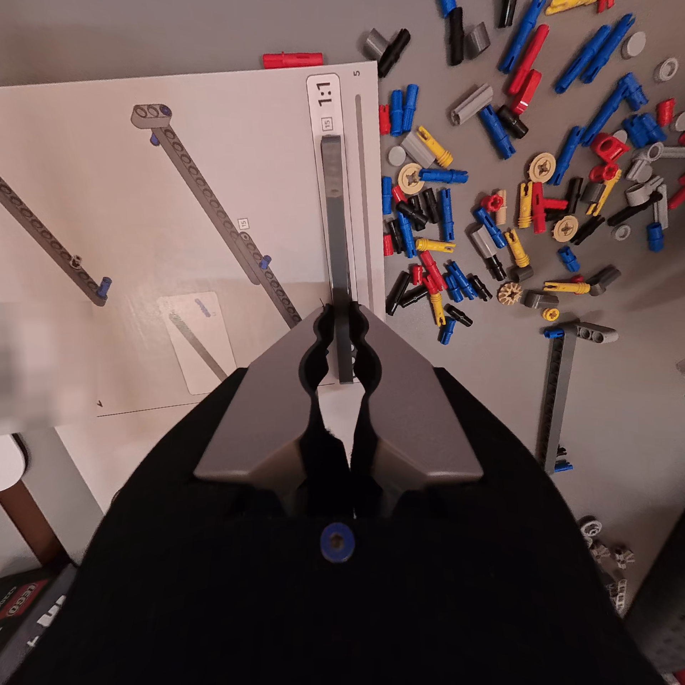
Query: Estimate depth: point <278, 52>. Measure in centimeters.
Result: It's roughly 11.5 centimeters from the lens.
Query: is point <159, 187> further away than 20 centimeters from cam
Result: Nope
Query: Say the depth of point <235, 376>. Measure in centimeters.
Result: The depth is 9.3 centimeters.
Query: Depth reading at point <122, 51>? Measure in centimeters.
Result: I'd say 11.1 centimeters.
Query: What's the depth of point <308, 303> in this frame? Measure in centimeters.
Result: I'd say 15.2 centimeters.
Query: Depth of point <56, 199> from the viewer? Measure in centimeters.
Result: It's 12.4 centimeters away.
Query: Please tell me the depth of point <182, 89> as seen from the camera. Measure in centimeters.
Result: It's 11.4 centimeters away.
